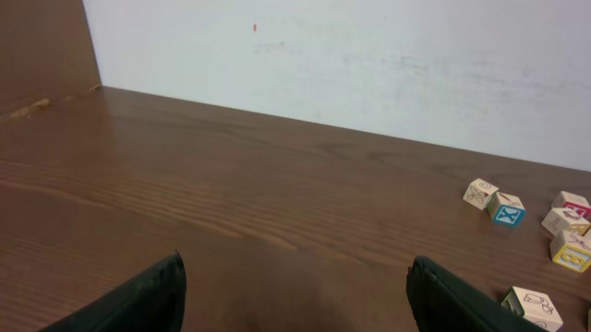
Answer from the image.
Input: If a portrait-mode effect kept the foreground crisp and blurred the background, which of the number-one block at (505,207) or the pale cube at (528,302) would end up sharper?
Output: The pale cube.
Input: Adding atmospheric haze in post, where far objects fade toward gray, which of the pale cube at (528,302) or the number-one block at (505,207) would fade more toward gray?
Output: The number-one block.
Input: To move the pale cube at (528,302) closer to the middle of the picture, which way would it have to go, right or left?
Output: Left.
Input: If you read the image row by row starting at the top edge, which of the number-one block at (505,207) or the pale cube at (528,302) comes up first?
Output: The number-one block.
